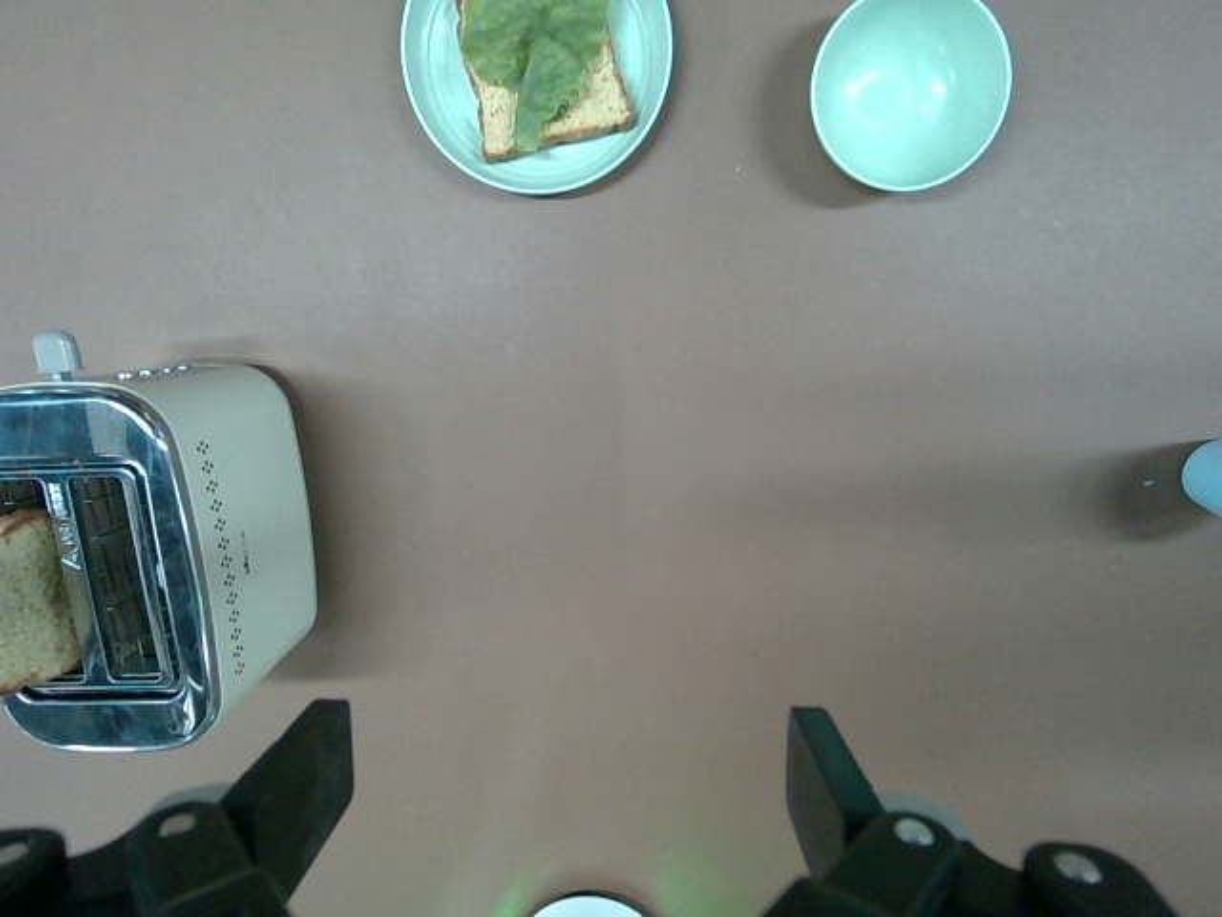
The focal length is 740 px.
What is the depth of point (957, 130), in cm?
52.8
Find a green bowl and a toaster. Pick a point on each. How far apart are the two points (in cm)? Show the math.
Green bowl: pixel (909, 81), depth: about 53.8 cm
Toaster: pixel (163, 469), depth: about 45.5 cm
Difference in the image plane: about 57.1 cm
Depth difference = 53.8 - 45.5 = 8.3 cm
Straight-line distance = sqrt(difference in the image plane^2 + depth difference^2) = sqrt(57.1^2 + 8.3^2) = 57.7 cm
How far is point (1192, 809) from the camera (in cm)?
66.8
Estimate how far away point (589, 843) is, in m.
0.705
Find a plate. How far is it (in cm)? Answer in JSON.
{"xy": [440, 86], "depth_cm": 55.3}
